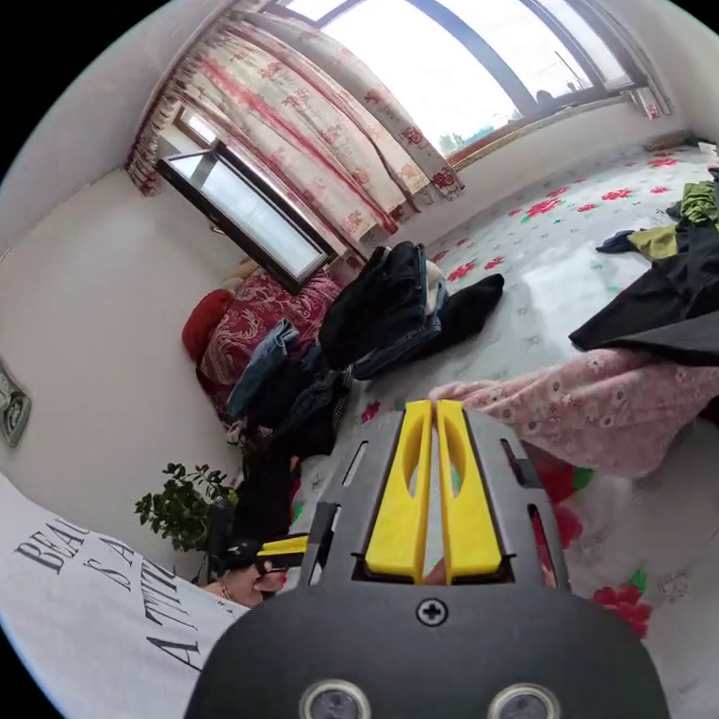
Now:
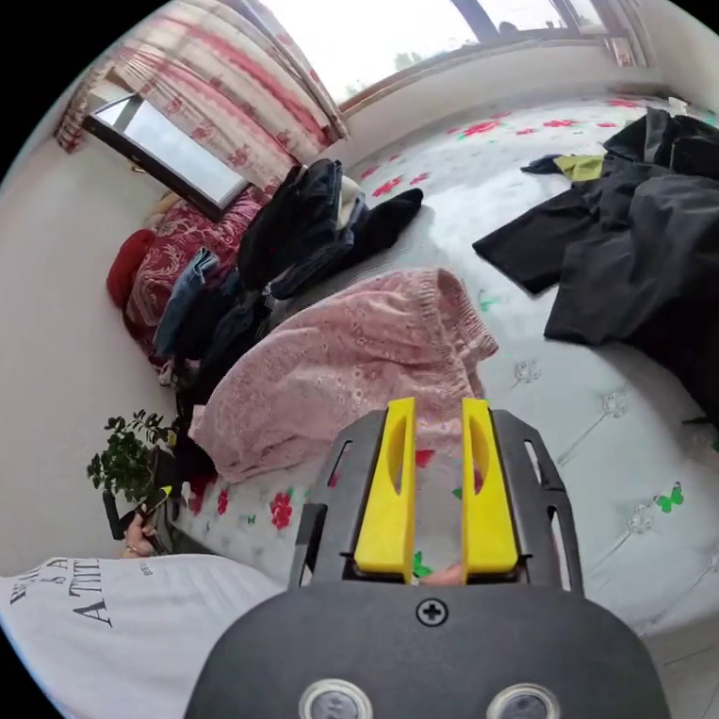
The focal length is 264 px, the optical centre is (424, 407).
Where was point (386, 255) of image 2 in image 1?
[474, 344]
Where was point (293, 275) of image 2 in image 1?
[377, 357]
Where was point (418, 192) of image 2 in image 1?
[499, 278]
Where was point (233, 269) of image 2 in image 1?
[313, 343]
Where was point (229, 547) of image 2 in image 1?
hidden
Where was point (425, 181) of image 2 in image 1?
[500, 266]
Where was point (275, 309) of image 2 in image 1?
[354, 389]
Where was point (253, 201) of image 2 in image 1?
[330, 279]
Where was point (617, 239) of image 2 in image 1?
[716, 324]
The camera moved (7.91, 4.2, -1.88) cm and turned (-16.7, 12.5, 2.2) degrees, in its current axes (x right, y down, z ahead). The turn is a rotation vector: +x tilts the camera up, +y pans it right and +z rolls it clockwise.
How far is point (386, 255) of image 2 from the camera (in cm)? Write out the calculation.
Same point in image 1: (474, 344)
Lens distortion: too large to triangulate
Depth ≈ 62.9 cm
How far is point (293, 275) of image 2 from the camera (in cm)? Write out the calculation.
Same point in image 1: (377, 357)
Lens distortion: too large to triangulate
Depth ≈ 68.3 cm
